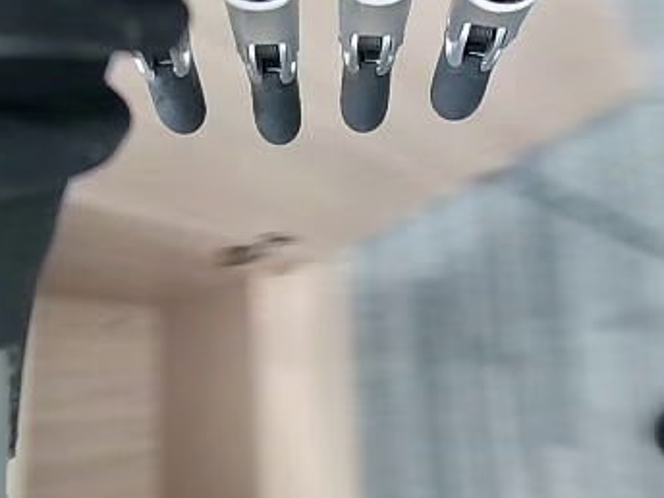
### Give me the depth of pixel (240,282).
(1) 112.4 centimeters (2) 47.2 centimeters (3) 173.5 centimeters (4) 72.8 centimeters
4

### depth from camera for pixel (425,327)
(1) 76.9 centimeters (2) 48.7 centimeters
1

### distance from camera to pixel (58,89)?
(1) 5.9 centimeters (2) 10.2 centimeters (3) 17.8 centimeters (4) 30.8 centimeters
1

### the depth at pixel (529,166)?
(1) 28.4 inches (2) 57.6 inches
1

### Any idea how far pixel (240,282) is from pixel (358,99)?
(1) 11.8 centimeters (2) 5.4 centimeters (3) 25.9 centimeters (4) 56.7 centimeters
4

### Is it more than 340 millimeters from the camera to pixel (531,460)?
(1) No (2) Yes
2

